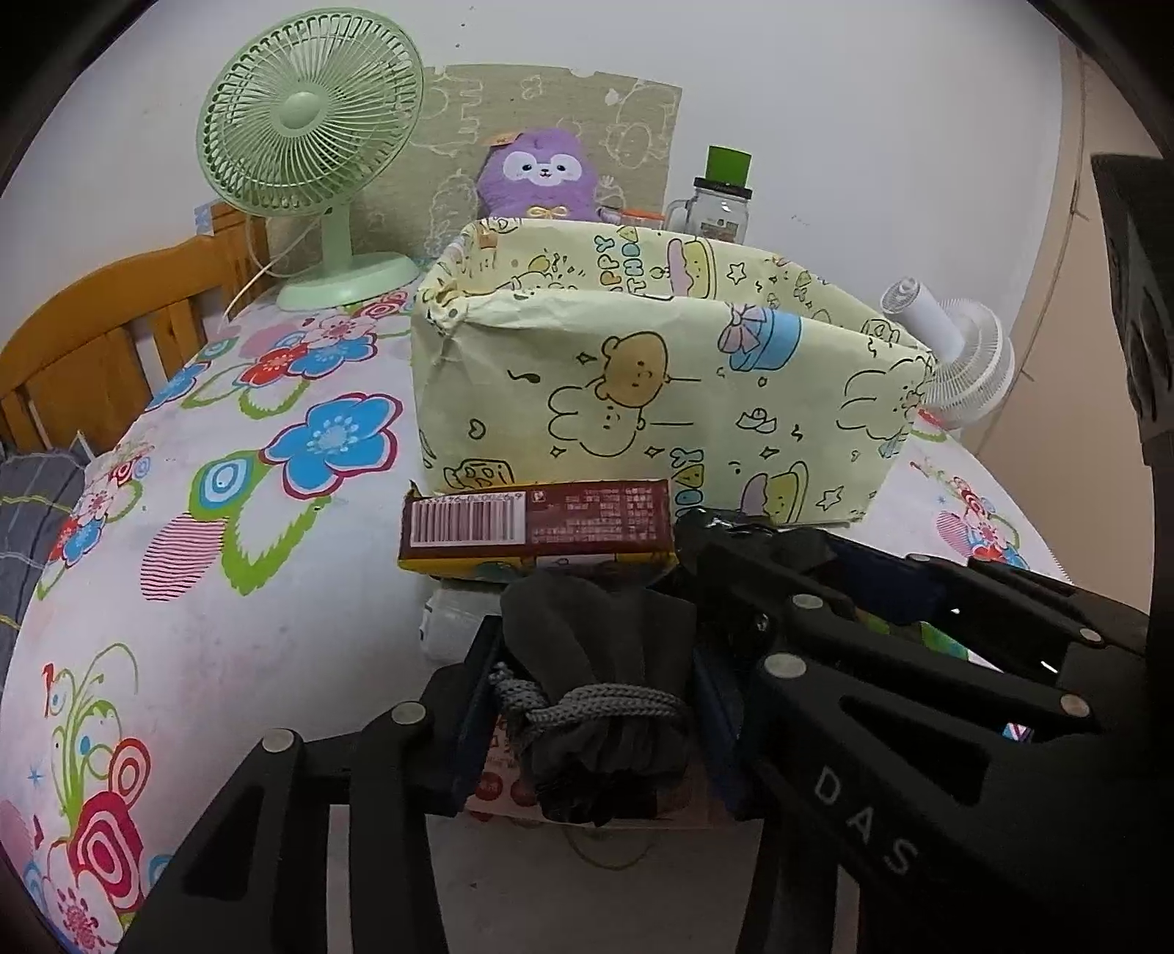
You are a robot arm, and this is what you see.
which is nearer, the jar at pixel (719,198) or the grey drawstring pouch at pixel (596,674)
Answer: grey drawstring pouch
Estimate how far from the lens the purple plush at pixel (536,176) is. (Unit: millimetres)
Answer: 394
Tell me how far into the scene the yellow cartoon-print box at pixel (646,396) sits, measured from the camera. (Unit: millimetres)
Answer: 128
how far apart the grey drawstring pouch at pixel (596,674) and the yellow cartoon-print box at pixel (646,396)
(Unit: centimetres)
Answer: 7.9
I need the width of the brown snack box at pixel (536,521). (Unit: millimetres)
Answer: 21
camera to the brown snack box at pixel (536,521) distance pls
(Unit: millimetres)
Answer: 113
